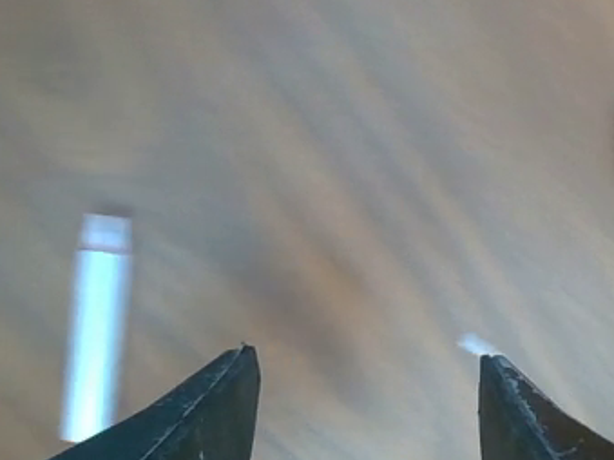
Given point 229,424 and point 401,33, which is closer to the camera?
point 229,424

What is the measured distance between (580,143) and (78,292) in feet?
0.612

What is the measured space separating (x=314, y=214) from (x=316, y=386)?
6.2 cm

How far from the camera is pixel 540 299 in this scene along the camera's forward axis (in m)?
0.251

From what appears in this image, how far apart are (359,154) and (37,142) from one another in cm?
11.1

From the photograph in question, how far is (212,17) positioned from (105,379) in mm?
131

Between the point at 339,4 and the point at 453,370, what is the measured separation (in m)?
0.137

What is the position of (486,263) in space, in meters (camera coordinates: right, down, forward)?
(0.065, 0.012, 0.252)

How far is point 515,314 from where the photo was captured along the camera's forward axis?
25.2 centimetres

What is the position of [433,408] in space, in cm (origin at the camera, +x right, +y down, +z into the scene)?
(4.7, 6.6, 25.4)

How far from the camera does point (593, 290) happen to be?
250 mm

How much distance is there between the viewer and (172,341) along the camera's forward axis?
25.7 centimetres

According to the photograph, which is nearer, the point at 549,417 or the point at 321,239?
the point at 549,417

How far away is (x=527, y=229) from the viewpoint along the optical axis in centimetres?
25.0

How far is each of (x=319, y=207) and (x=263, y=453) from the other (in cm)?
9.2

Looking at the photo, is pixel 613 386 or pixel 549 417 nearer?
pixel 549 417

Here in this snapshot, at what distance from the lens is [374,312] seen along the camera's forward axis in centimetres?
25.4

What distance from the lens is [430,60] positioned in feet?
0.820

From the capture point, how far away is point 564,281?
25.0cm

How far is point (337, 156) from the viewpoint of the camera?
25.3cm

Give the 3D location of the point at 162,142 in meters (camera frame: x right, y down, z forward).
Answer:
(-0.049, -0.030, 0.255)
